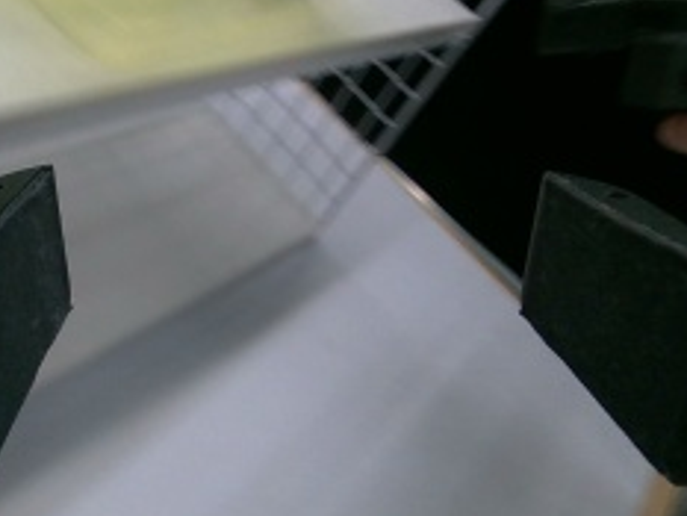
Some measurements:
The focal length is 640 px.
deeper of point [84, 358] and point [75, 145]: point [75, 145]
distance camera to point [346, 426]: 16.1 inches
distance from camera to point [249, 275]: 17.1 inches
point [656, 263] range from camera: 3.4 inches
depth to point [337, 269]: 19.2 inches
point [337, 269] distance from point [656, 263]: 15.9 inches
